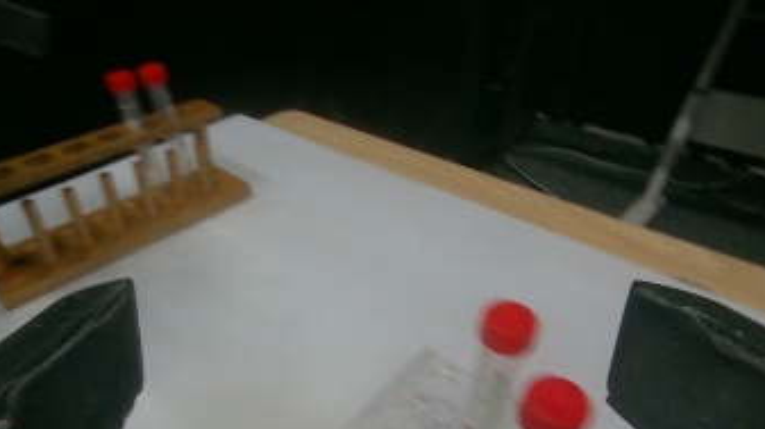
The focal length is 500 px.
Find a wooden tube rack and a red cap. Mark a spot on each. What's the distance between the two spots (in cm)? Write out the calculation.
Wooden tube rack: pixel (26, 266), depth: about 39.5 cm
Red cap: pixel (557, 407), depth: about 15.2 cm
Difference across the image: about 31.5 cm
Depth difference = 39.5 - 15.2 = 24.3 cm
Total distance = sqrt(difference across the image^2 + depth difference^2) = sqrt(31.5^2 + 24.3^2) = 39.8 cm
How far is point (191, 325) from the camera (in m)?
0.362
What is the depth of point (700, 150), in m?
1.768
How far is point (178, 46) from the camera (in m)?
1.038
